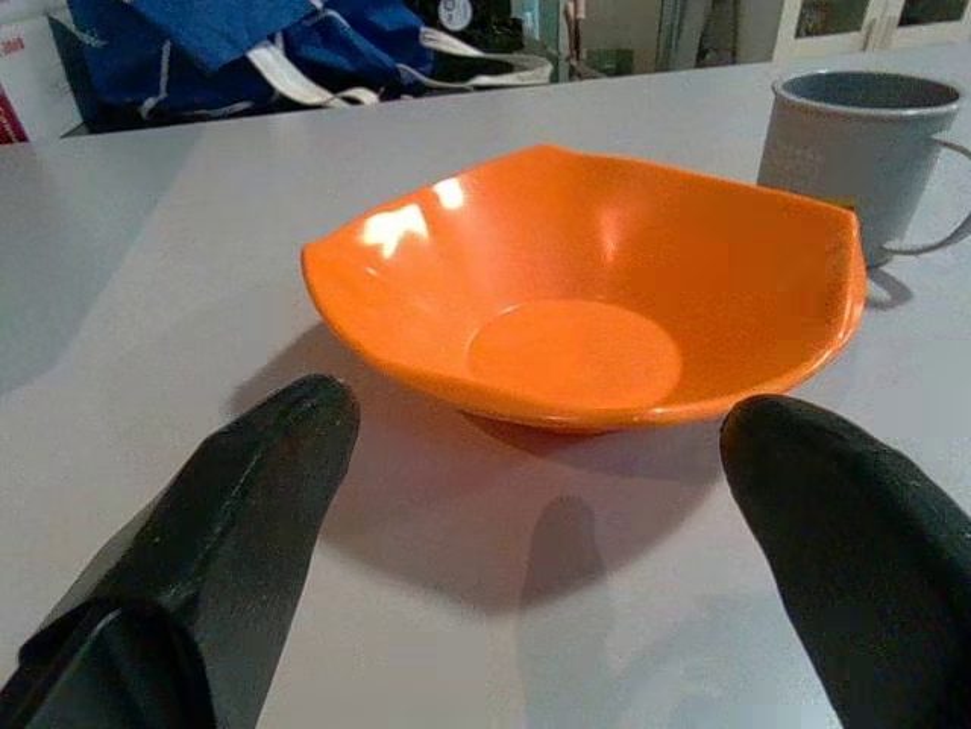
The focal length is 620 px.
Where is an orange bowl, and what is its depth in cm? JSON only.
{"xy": [584, 289], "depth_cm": 28.8}
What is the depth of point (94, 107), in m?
0.703
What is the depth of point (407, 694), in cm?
15.2
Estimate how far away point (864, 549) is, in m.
0.070
